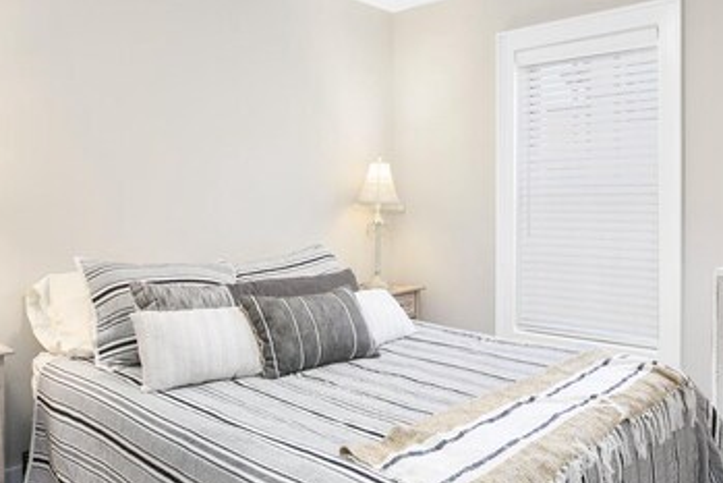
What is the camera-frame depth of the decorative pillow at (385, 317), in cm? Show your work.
Opposite edges: (374, 288), (395, 341)
Actual size across the view ≈ 25.7 cm
Size in the image = √((395 - 374)² + (341 - 288)²) = 57 px
Focal length ≈ 640 px
Depth = focal length × actual size / size in the image = 640 × 25.7 / 57 = 288.6 cm
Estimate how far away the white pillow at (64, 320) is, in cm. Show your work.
Opposite edges: (67, 271), (67, 357)
Actual size across the view ≈ 34.2 cm
Size in the image = 357 - 271 = 86 px
Depth = focal length × actual size / size in the image = 640 × 34.2 / 86 = 254.5 cm
